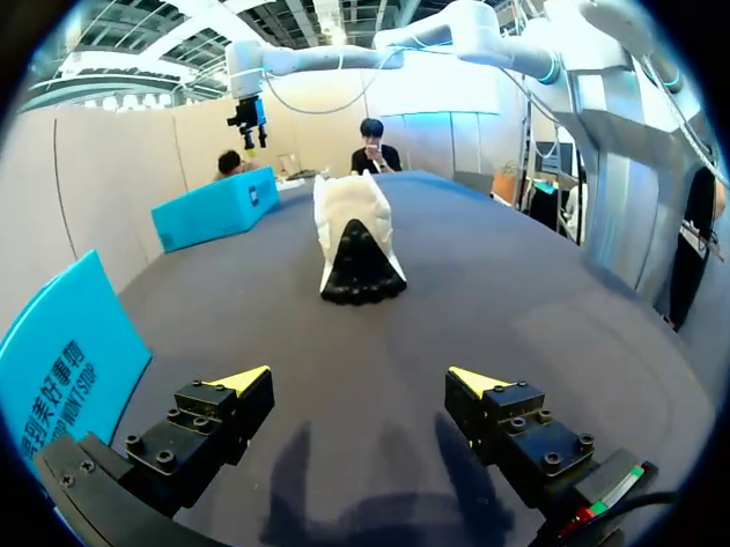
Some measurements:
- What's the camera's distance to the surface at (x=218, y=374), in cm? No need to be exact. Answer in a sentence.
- The surface at (x=218, y=374) has a depth from the camera of 18 centimeters.
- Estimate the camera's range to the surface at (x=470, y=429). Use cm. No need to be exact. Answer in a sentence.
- The camera sees the surface at (x=470, y=429) at a depth of 8 centimeters.
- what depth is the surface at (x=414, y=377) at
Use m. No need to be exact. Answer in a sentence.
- Relative to the camera, the surface at (x=414, y=377) sits at a depth of 0.17 meters.
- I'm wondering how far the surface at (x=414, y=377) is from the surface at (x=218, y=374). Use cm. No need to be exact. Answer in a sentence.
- As the crow flies, the surface at (x=218, y=374) to the surface at (x=414, y=377) is 17 centimeters.
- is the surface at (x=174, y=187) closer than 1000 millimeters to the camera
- No
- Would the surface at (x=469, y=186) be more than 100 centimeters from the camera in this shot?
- Yes
